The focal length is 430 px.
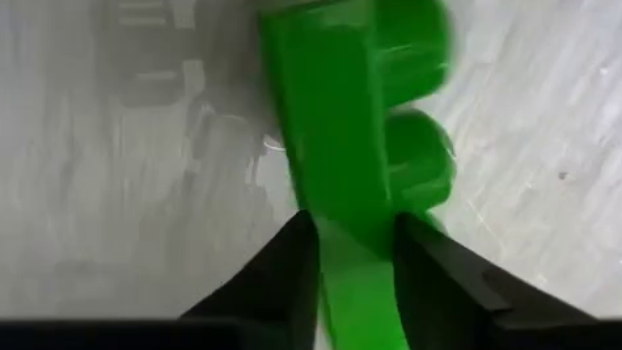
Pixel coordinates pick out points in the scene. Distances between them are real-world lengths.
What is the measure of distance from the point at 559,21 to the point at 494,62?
1.9 centimetres

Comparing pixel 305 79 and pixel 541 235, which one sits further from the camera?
pixel 541 235

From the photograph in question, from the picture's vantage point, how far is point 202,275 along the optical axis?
148mm

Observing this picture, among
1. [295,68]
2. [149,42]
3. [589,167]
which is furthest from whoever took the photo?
[589,167]

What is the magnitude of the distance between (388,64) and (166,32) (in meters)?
0.057

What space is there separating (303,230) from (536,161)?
0.087 meters

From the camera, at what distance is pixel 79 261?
140mm

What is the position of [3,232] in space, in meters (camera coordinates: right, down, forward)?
(-0.097, 0.018, 0.132)

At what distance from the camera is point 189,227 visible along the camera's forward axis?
137 millimetres

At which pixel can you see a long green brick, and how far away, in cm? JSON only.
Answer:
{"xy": [352, 123], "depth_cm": 9.0}

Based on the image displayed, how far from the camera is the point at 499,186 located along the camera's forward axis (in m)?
0.139

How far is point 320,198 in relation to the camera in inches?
3.75

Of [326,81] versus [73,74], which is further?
[73,74]

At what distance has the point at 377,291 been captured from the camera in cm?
10.7

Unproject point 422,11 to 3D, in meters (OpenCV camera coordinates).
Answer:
(0.023, -0.034, 0.088)

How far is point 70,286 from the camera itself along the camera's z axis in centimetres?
14.6

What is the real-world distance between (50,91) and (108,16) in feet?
0.088

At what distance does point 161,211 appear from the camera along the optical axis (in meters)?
0.133
